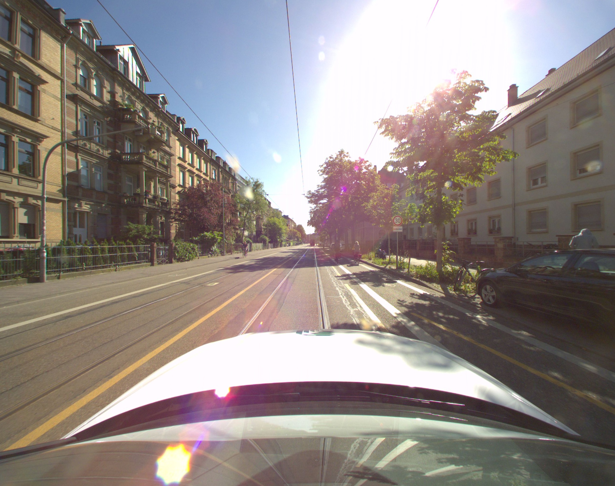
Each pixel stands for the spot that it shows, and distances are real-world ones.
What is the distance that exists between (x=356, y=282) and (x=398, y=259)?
10867 millimetres

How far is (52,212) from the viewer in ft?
48.3

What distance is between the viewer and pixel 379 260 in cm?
1635

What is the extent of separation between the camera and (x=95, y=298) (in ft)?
21.8

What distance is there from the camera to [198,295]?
22.0 feet

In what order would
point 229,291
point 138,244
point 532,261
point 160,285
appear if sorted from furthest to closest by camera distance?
point 138,244 → point 160,285 → point 229,291 → point 532,261

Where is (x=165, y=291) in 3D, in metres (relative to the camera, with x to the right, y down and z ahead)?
(-4.75, 1.58, 7.46)

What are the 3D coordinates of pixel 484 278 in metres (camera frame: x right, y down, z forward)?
(4.42, 0.94, 5.88)

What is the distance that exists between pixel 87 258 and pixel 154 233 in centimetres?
1096

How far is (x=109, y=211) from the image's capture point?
748 inches

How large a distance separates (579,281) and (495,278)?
1.72 m

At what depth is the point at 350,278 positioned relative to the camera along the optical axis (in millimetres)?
9757

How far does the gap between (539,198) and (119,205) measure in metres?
32.1

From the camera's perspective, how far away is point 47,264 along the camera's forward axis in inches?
365

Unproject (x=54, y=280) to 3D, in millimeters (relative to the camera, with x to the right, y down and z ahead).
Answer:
(-10607, 1569, 9494)

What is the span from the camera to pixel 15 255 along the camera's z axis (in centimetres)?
880

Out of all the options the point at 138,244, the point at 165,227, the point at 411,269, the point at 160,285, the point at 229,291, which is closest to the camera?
the point at 229,291

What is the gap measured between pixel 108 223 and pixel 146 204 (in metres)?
3.11

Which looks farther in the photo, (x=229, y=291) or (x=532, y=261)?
(x=229, y=291)

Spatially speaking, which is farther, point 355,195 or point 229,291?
point 355,195

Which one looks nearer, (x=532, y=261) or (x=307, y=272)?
(x=532, y=261)

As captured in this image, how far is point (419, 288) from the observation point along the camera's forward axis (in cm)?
798

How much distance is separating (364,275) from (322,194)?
2476 centimetres
